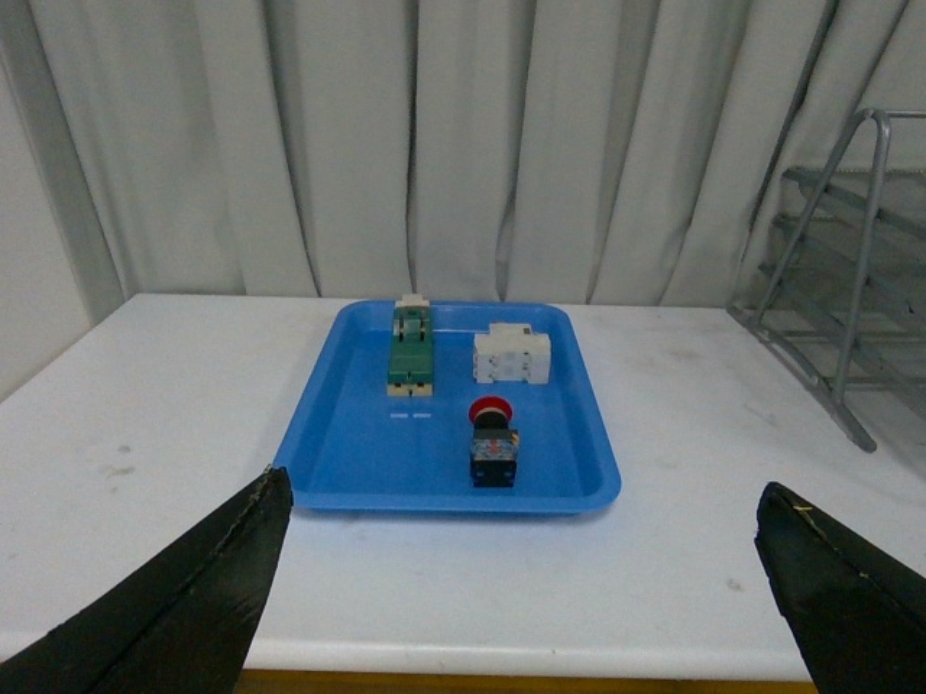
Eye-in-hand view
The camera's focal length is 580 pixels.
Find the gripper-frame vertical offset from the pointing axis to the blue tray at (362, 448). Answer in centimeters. 24.9 centimeters down
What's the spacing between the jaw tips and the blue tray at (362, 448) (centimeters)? approx. 41.2 centimeters
